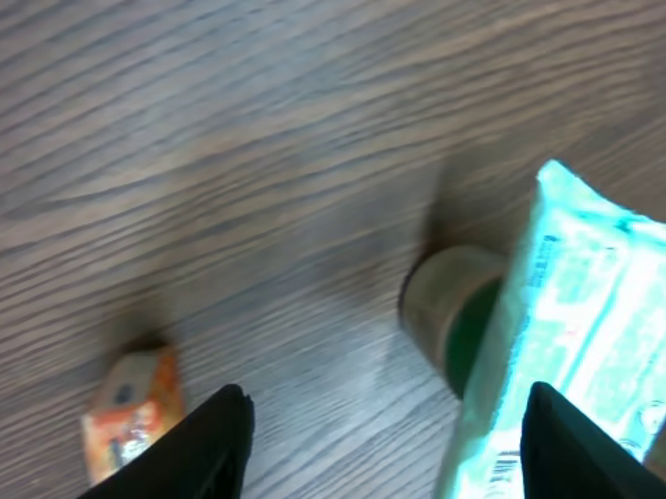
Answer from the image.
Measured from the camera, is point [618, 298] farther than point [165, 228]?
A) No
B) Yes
A
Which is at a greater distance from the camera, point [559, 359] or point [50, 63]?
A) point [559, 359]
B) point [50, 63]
B
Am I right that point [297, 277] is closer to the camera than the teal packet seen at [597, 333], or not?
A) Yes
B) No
B
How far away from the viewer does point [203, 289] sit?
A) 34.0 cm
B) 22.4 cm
B
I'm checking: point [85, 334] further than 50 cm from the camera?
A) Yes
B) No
B
